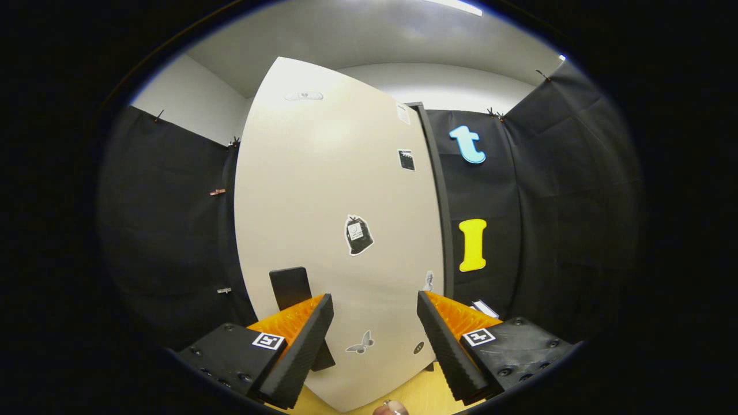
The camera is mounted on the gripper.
How much extra distance from the camera does pixel (417, 85) have compared with pixel (507, 142)?
~5.5in.
How much extra distance from the camera does pixel (383, 86) have compared with pixel (485, 248)?
~6.9in.
How much extra distance from the camera does pixel (442, 87) have compared with pixel (233, 263)?
~6.2in.
What distance is pixel (490, 246) from the camera at?
~32.9in.
